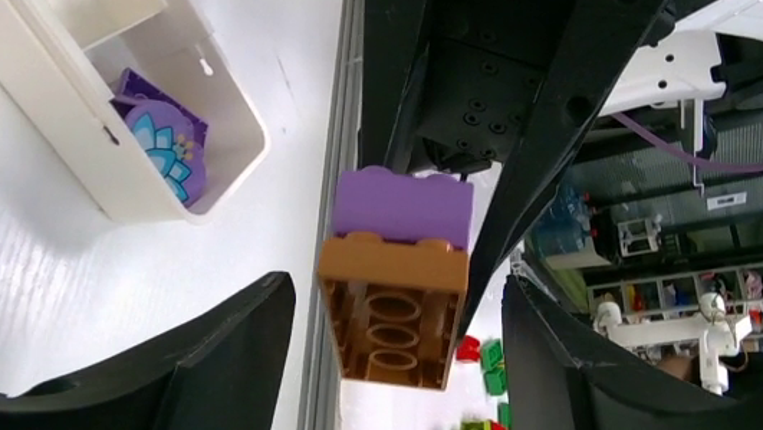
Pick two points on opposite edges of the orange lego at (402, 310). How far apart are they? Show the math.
Real size ≈ 3.0 cm
Edges: (328, 301), (458, 317)
Apparent size = √((458 - 328)² + (317 - 301)²) = 131 px
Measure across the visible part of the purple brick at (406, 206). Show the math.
Real size ≈ 3.2 cm
Edges: (335, 198), (472, 214)
Apparent size = √((472 - 335)² + (214 - 198)²) = 138 px
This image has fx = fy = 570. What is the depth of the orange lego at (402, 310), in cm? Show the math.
Distance = focal length · real size / apparent size = 570 · 3.0 / 131 = 13.1 cm
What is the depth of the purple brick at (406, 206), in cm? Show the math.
Distance = focal length · real size / apparent size = 570 · 3.2 / 138 = 13.2 cm
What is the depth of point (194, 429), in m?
0.086
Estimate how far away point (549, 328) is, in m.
0.102
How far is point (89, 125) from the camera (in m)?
0.274
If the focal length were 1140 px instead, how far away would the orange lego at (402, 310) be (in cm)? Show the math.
Distance = focal length · real size / apparent size = 1140 · 3.0 / 131 = 26.1 cm
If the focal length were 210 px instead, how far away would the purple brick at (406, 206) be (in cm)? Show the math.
Distance = focal length · real size / apparent size = 210 · 3.2 / 138 = 4.9 cm
